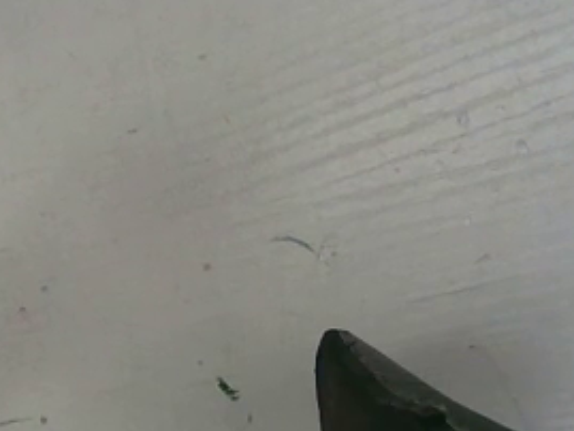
Measured from the camera, the spot at pixel (487, 56) is 217 mm away.
In camera coordinates, the spot at pixel (105, 336) has a depth of 242 mm.
Relative to the camera, the spot at pixel (295, 297) sits at a depth of 228 mm.
The spot at pixel (237, 37) lies at roughly 233 mm from the camera.
